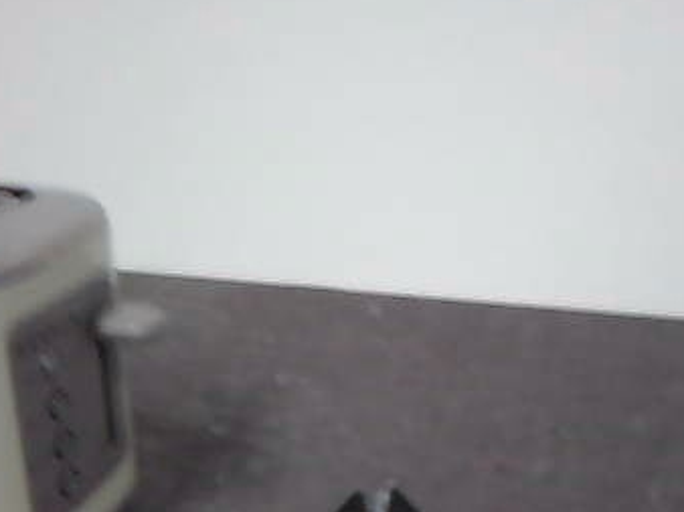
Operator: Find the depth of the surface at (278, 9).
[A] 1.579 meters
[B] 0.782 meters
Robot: B
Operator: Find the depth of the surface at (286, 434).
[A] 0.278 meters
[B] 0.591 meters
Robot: B
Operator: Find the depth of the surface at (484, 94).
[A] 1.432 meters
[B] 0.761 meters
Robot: B
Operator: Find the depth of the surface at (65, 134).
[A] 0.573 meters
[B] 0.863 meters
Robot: B
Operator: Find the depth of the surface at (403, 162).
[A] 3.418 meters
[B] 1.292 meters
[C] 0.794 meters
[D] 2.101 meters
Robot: C
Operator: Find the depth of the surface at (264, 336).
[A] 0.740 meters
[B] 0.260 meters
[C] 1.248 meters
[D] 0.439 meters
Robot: A
